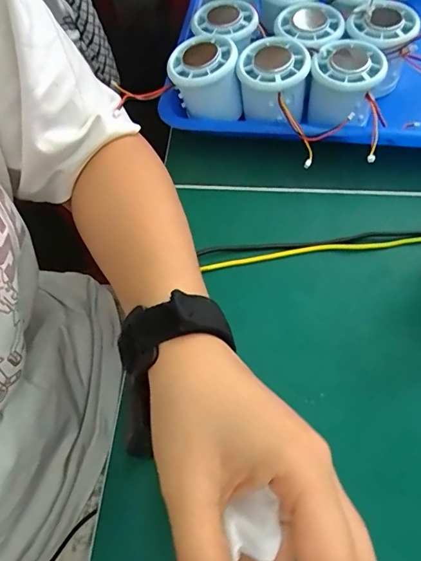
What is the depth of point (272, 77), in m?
0.336
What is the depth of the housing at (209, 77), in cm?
36.6
